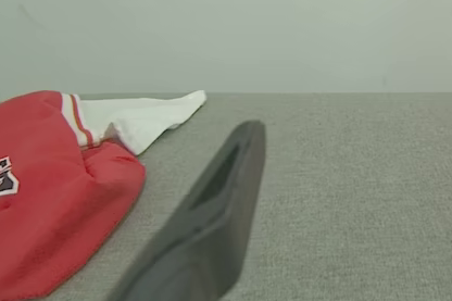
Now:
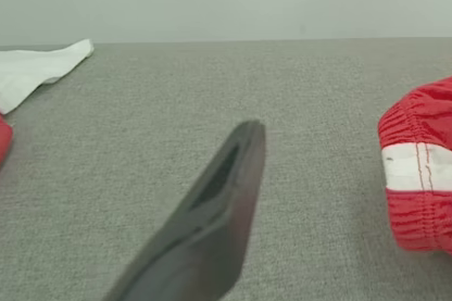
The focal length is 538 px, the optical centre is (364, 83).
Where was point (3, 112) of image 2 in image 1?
[136, 153]
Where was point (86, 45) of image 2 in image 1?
[200, 94]
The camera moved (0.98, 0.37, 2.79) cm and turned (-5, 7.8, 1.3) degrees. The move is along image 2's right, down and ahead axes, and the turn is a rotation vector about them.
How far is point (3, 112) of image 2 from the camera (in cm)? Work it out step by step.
Match in image 1: (136, 153)
Lens distortion: too large to triangulate
Depth by eye ≈ 31.4 cm
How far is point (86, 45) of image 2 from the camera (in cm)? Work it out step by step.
Match in image 1: (200, 94)
Lens distortion: small
Corrected for the turn = (200, 94) rotated by (5, -7.8, -1.3) degrees = (115, 51)
Parallax in x = 115 - 86 = 29 px
Pixels from centre = 115 - 364 = -249 px
Depth = (focal length × move right - pixels from centre × move ahead) / parallax = (538 × 0.98 - (-249) × 2.79) / 29 = (527.24 - (-694.71)) / 29 = 1221.95 / 29 = 42.1 cm
